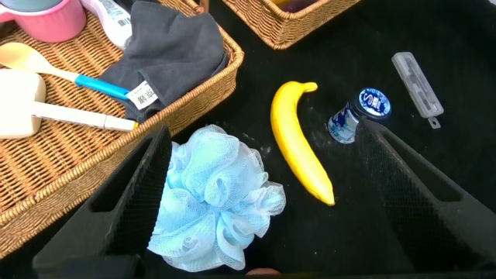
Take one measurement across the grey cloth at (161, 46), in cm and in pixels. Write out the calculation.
Actual size: about 15.8 cm
Edge pixels: (110, 81), (209, 15)
Size in pixels = sqrt((209 - 110)^2 + (81 - 15)^2) = 119 px
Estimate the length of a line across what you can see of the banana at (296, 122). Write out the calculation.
Actual size: about 15.7 cm
Edge pixels: (290, 81), (307, 190)
Size in pixels = sqrt((307 - 290)^2 + (190 - 81)^2) = 110 px
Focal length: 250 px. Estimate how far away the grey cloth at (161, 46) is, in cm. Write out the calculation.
Depth = focal length * actual size / size in pixels = 250 * 15.8 / 119 = 33.2 cm
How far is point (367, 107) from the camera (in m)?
0.303
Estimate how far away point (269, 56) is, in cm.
41.3
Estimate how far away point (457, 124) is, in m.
0.420
